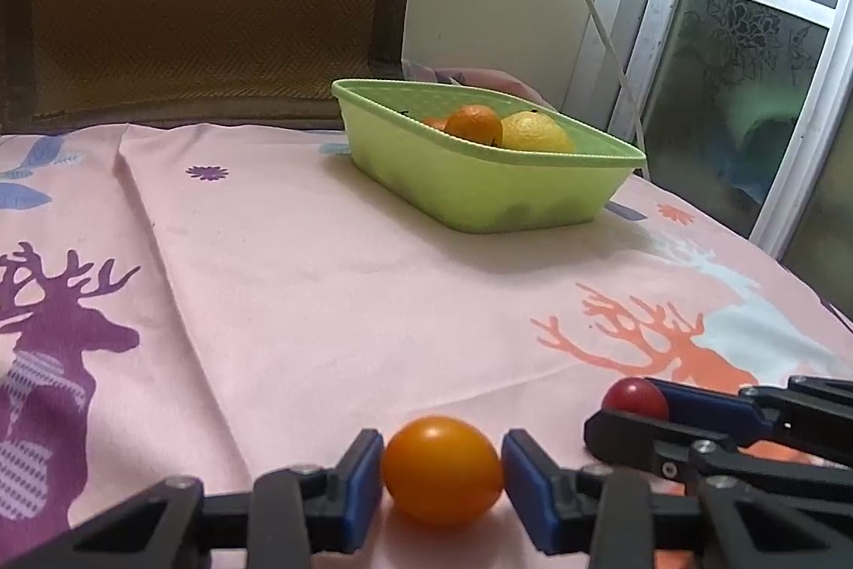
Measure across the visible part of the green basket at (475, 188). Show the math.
Physical size ≈ 17.5 cm
Edge pixels: (347, 139), (619, 185)
Size in pixels = √((619 - 347)² + (185 - 139)²) = 276 px
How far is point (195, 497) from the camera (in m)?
0.088
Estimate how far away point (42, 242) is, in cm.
20.8
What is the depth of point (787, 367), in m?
0.268
